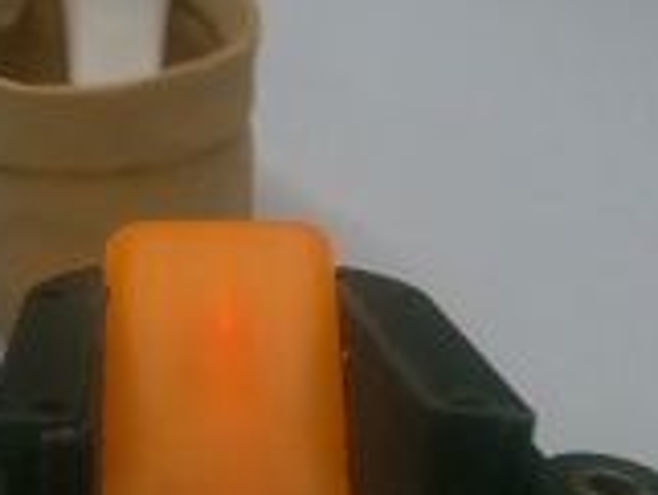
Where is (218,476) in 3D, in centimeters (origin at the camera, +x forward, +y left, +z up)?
(7.8, 1.0, -2.0)

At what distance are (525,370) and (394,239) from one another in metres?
0.052

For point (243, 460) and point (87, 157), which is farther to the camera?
point (87, 157)

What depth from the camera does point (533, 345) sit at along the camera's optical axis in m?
0.233

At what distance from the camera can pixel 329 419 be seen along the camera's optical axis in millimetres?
84

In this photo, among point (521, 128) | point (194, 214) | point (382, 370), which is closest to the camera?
point (382, 370)

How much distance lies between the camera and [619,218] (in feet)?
0.911

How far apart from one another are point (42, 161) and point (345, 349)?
95 millimetres

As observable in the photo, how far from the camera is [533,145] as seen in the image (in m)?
0.301

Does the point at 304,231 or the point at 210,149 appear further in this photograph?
the point at 210,149

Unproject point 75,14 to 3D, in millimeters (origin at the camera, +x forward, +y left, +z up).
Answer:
(185, 54, 50)

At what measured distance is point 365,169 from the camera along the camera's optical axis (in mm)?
280

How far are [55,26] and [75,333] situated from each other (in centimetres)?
14.1

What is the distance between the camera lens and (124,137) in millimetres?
161

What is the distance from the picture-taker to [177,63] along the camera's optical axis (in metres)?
0.215

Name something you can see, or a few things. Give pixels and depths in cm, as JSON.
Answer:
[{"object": "orange highlighter", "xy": [222, 411], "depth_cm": 8.0}]

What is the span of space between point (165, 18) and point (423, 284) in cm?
9.8

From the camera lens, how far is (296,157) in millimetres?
280
